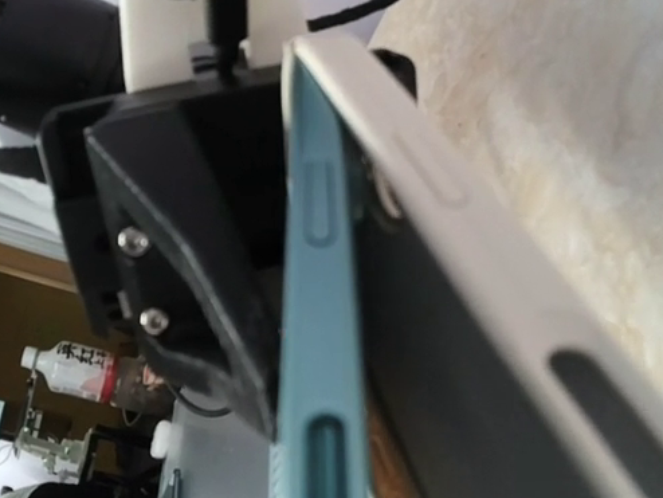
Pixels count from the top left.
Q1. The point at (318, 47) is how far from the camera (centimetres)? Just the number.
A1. 11.3

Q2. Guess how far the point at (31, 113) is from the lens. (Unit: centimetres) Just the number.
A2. 21.5

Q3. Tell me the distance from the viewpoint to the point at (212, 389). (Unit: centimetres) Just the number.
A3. 14.1

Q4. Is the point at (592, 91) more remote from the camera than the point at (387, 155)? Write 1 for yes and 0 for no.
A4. 1

